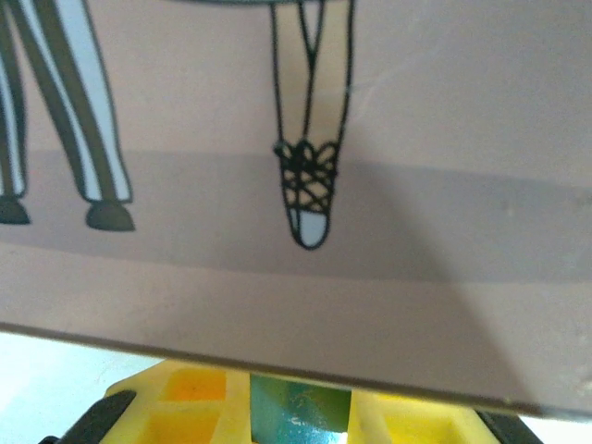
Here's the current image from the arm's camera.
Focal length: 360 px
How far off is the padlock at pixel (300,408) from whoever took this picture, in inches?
Roughly 2.4in.

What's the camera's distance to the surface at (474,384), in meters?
Roughly 0.041m.

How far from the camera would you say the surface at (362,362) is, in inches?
Roughly 1.7in.

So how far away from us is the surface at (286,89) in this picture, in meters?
Roughly 0.034m.

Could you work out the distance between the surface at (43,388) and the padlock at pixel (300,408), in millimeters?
Roughly 207mm.

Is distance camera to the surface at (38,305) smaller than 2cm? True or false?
False.

